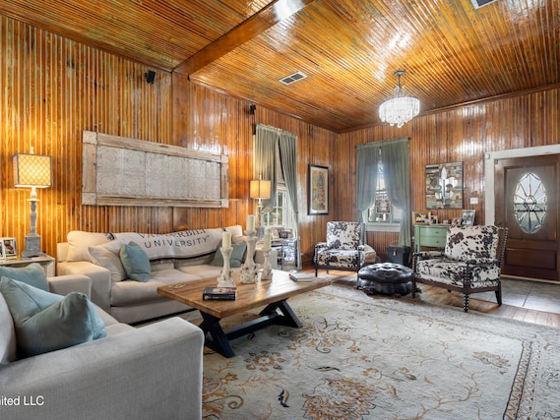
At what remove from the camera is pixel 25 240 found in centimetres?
298

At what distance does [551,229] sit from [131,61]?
22.1 feet

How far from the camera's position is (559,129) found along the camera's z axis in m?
4.87

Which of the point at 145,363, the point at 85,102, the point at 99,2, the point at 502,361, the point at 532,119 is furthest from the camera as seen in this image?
the point at 532,119

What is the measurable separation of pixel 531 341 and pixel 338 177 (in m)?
5.12

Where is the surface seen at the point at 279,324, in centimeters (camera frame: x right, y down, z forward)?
(-1, 113, 301)

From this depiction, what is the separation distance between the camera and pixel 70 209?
3.45 metres

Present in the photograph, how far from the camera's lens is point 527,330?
293 centimetres

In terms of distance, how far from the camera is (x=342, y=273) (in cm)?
553

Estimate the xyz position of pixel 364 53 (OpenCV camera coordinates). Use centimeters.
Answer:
(109, -201, 394)

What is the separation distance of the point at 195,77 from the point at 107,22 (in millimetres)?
1444

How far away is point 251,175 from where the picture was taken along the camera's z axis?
18.1 ft

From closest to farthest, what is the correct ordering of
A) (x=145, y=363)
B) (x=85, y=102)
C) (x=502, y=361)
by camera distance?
1. (x=145, y=363)
2. (x=502, y=361)
3. (x=85, y=102)

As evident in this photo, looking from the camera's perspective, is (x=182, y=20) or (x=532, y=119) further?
(x=532, y=119)

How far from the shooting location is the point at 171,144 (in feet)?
14.3

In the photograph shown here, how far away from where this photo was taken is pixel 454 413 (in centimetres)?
172

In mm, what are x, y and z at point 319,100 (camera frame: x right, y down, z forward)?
(709, -1976, 5519)

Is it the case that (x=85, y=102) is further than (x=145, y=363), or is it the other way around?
(x=85, y=102)

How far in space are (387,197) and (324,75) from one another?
3.23m

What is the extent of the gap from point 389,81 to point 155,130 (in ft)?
11.7

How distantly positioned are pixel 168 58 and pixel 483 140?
5.38m

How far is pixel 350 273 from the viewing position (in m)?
5.56

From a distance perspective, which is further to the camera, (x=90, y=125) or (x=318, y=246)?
(x=318, y=246)
